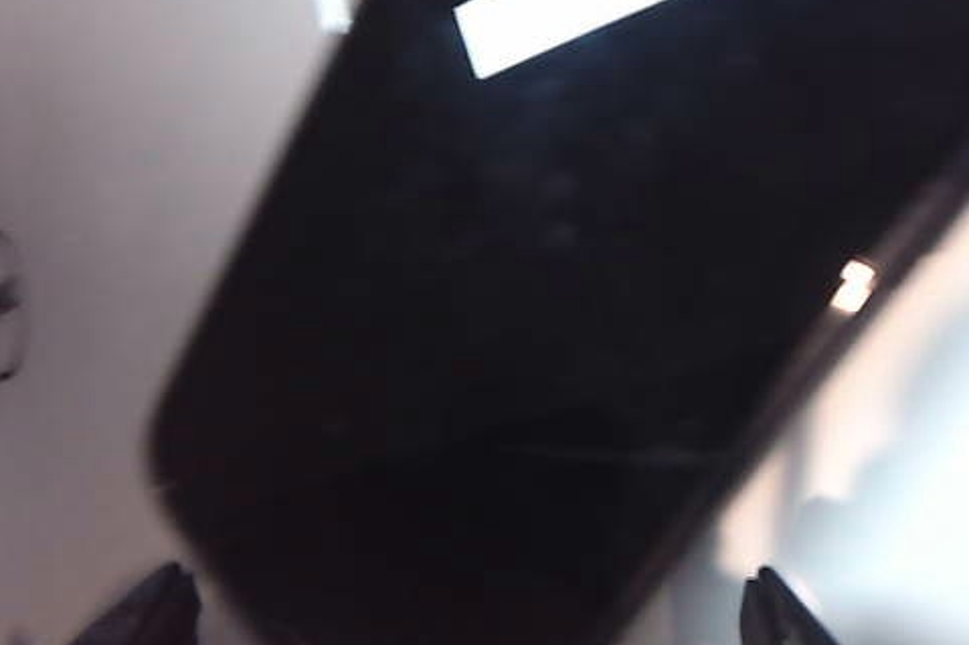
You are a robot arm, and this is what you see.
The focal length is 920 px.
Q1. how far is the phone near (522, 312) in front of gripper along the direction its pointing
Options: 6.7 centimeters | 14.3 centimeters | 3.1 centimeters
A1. 3.1 centimeters

